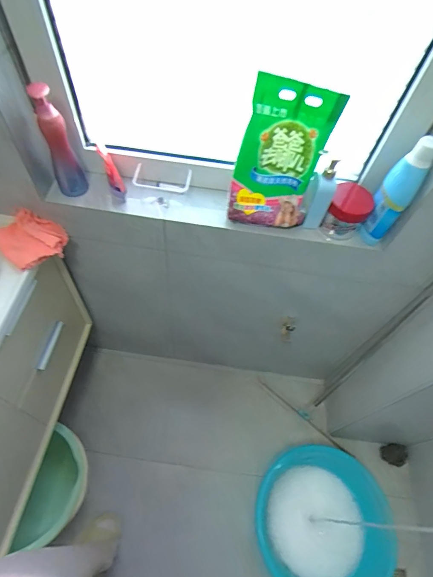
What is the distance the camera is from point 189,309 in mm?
1172

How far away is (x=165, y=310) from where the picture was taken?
3.846ft

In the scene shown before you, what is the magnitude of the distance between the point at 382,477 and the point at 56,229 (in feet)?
4.93

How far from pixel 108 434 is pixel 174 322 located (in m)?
0.52

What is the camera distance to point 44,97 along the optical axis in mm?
604

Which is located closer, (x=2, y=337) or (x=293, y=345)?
(x=2, y=337)

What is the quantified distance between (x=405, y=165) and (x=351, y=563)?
123.2 centimetres

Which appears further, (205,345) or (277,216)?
(205,345)

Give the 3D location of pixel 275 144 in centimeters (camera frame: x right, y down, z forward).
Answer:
(12.5, -30.5, 70.7)

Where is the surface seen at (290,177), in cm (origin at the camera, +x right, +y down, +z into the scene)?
(16.5, -24.9, 74.6)

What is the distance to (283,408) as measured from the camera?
1405 mm

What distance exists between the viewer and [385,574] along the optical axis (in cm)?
106.0

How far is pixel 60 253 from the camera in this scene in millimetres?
810

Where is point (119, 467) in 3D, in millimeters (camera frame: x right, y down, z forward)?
(-365, 674, 1260)

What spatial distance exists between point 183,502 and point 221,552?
0.20m

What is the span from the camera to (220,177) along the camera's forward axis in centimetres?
85.0

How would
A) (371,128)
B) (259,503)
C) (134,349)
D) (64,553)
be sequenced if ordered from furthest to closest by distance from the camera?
1. (134,349)
2. (259,503)
3. (371,128)
4. (64,553)

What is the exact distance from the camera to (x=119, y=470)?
1.25 m

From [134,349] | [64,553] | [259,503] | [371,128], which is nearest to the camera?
[64,553]

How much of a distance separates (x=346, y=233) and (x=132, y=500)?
117.2 cm

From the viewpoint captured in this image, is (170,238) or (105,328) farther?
(105,328)

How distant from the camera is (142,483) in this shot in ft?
4.09

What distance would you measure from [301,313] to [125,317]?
62.2 cm
